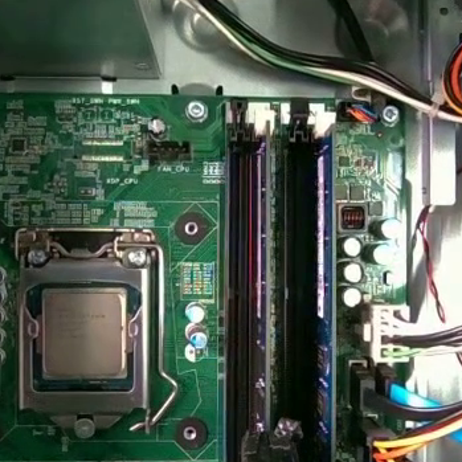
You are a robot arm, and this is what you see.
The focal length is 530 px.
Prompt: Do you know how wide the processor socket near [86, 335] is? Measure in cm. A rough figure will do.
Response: 3 cm

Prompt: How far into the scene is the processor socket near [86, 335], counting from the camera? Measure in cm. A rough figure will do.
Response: 19 cm

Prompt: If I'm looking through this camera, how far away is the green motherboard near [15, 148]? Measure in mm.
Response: 191 mm

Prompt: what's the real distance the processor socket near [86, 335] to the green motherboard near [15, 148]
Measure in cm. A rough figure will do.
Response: 7 cm

